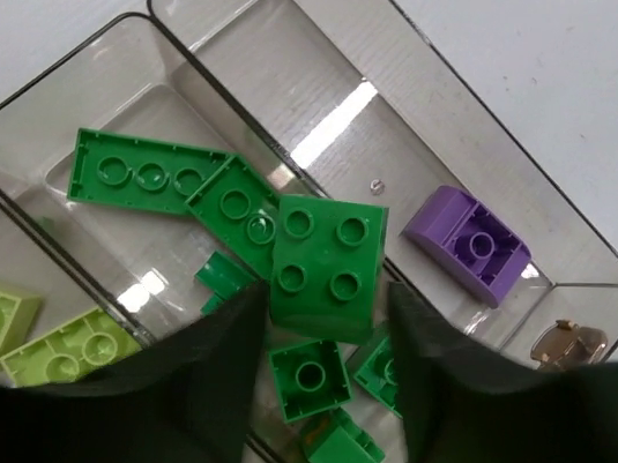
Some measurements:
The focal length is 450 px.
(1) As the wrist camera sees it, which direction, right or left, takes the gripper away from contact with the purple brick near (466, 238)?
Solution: left
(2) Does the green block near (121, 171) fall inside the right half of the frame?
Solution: no
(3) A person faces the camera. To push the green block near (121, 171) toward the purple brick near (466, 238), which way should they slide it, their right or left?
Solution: left
